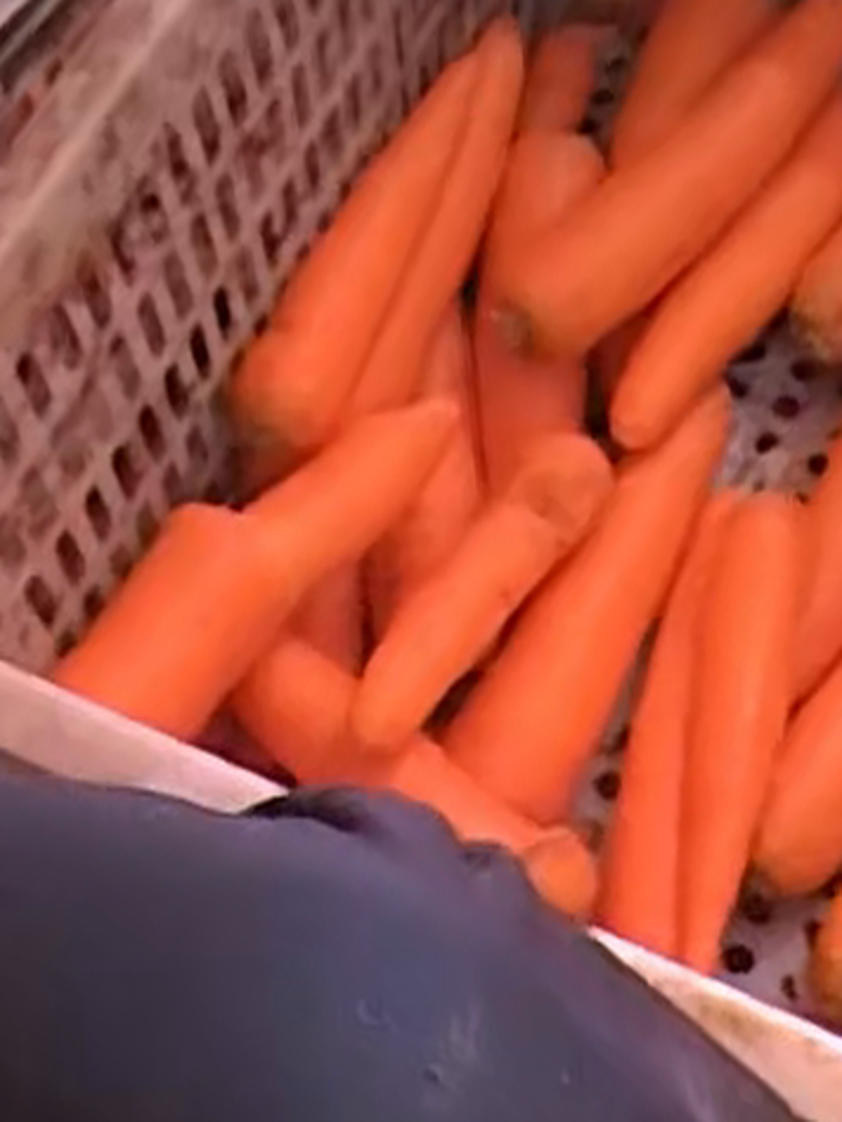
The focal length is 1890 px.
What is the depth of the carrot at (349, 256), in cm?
67.3
